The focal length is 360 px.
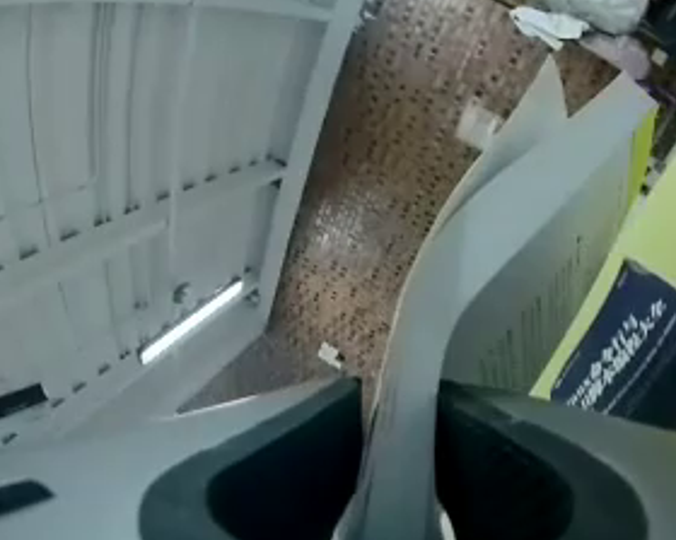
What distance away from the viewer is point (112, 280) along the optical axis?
2677 mm

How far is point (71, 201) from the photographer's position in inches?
79.28

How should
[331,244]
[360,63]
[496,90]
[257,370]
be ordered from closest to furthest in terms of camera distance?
[496,90], [360,63], [331,244], [257,370]

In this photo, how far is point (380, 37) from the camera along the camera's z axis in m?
2.414

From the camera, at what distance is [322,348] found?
15.103ft

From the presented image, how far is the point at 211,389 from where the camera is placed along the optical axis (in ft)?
14.728

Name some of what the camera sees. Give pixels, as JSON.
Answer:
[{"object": "blue book", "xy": [674, 348]}]

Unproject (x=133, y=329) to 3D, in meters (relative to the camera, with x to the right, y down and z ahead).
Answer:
(-1.857, 0.569, 3.228)

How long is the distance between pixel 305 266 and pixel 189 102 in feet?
7.039

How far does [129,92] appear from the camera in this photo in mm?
1888

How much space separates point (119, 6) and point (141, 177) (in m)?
1.151

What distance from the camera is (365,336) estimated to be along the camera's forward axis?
406.4cm

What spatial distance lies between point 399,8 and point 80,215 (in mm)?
2614

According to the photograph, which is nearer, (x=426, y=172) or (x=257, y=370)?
(x=426, y=172)

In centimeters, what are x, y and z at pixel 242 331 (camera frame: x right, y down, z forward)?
(-118.0, 76.9, 457.5)

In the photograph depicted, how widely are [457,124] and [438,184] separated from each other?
1.673 feet

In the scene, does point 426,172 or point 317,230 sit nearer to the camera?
point 426,172

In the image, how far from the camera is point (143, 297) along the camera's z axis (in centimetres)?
313.0
